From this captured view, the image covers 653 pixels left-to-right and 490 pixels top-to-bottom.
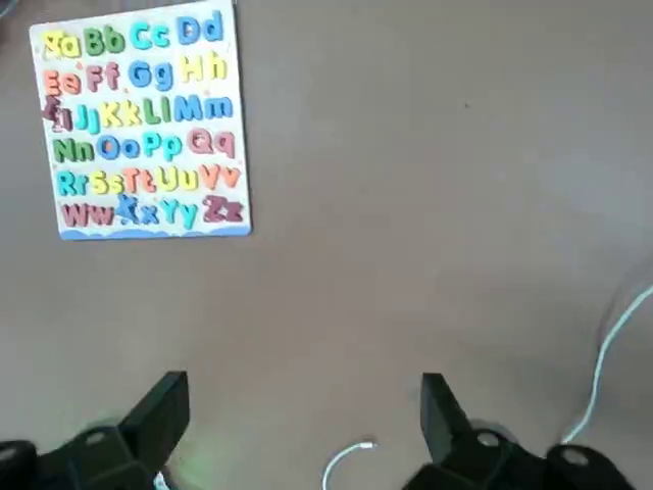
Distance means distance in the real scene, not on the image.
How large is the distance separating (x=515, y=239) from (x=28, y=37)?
28.25 inches

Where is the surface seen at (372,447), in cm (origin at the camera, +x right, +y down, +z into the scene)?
(6.5, 28.7, 57.4)

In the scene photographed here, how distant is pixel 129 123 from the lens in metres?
0.547

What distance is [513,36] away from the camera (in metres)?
0.461

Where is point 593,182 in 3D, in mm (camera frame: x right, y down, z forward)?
(320, -83, 474)

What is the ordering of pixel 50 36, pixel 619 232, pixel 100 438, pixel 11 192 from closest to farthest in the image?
pixel 100 438
pixel 619 232
pixel 50 36
pixel 11 192

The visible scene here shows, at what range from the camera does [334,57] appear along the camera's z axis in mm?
494

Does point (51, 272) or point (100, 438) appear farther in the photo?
point (51, 272)

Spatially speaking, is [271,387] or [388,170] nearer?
[388,170]

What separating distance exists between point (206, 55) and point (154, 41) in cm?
7.6

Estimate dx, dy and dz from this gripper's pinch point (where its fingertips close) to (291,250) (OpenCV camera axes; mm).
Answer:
(-42, -51, 389)

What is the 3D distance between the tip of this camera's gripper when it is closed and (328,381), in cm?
43.4

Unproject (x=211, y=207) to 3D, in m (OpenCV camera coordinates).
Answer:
(-0.161, -0.059, 0.548)

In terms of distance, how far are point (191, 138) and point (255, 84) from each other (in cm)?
11.4

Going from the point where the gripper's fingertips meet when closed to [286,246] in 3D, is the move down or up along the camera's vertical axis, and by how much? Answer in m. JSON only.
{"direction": "up", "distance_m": 0.056}

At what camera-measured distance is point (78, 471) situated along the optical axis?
8.5 cm

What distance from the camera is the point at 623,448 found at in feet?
1.704

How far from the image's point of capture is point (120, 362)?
0.616 meters

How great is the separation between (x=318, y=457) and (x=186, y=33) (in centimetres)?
62.5

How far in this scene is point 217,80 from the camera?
518 millimetres

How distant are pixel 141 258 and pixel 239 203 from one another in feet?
0.578

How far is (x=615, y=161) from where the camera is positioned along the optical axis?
0.467 m

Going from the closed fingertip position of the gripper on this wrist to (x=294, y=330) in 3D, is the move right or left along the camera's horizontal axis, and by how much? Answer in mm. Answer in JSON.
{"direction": "left", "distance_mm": 40}

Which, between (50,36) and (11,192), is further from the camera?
(11,192)

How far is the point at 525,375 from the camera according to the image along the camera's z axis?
0.524m

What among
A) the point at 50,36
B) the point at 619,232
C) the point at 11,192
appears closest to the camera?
the point at 619,232

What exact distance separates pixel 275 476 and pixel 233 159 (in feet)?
1.572
